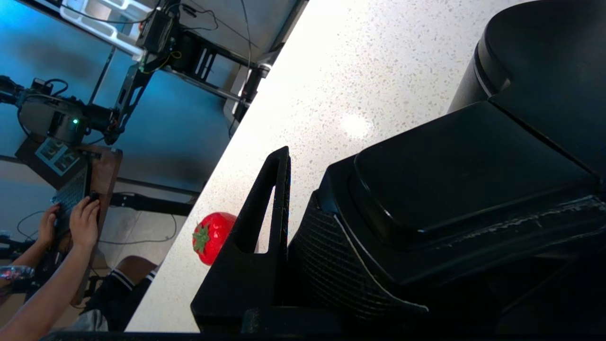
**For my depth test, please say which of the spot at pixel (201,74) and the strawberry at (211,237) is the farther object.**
spot at pixel (201,74)

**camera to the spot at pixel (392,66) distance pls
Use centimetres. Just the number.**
37.9

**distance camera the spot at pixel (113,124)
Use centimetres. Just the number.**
107.3

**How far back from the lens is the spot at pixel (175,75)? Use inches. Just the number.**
45.0

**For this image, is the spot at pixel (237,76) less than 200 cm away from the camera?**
Yes.

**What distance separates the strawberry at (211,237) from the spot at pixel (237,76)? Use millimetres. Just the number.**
1307

